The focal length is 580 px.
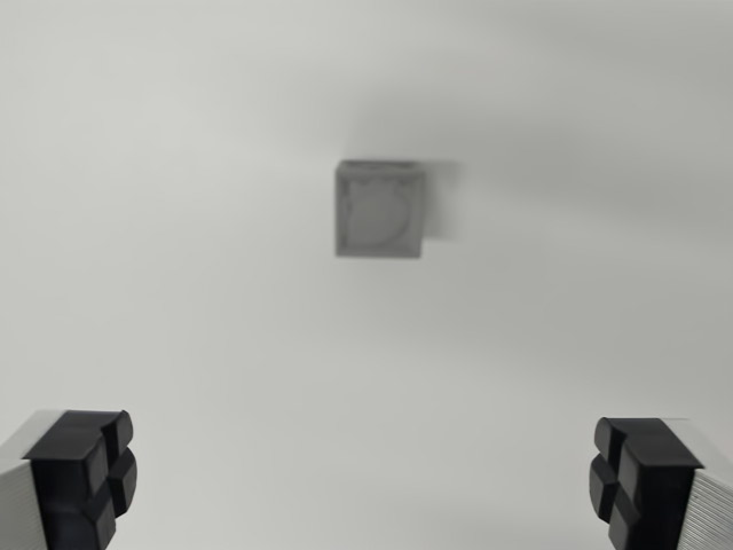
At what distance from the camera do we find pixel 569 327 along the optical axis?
42.2 centimetres

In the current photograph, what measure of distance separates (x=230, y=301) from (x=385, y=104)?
0.177 metres

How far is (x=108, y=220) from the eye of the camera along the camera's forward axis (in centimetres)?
40.8

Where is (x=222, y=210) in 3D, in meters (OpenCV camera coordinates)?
(-0.106, -0.046, 0.404)

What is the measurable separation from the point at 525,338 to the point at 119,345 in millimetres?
300

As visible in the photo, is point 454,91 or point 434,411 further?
point 434,411

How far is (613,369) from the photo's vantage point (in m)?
0.431

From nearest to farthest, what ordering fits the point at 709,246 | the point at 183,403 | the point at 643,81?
the point at 643,81
the point at 709,246
the point at 183,403

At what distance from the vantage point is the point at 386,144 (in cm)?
38.9

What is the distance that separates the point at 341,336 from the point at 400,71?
18.9cm

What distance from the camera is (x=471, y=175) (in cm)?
39.3

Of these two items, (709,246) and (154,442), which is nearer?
(709,246)

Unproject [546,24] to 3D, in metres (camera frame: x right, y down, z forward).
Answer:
(0.107, -0.158, 0.366)

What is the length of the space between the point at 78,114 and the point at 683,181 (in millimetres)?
406

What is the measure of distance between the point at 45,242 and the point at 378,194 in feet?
0.806

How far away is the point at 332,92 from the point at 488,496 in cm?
32.9

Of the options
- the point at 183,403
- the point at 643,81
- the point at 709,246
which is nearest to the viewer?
the point at 643,81

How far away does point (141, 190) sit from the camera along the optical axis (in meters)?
0.402

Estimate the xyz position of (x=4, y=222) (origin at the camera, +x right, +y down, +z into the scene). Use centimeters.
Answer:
(-26.1, -3.8, 41.0)

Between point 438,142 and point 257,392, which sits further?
point 257,392

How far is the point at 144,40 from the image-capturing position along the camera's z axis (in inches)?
14.75

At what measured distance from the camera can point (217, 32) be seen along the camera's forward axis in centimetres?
37.2

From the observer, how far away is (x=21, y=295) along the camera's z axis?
425 millimetres
